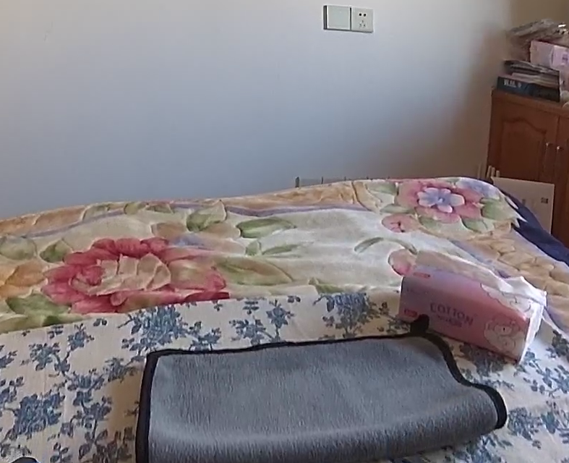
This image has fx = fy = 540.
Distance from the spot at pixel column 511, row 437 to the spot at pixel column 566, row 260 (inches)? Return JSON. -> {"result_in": 23.0}
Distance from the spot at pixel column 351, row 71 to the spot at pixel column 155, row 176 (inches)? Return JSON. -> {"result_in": 29.6}
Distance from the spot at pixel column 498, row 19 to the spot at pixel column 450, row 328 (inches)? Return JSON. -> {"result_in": 67.2}
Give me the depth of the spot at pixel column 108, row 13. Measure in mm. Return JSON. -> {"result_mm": 1551}
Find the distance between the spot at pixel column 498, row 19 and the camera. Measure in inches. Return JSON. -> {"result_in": 72.7}
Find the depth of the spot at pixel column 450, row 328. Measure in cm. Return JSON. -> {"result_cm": 57.5}
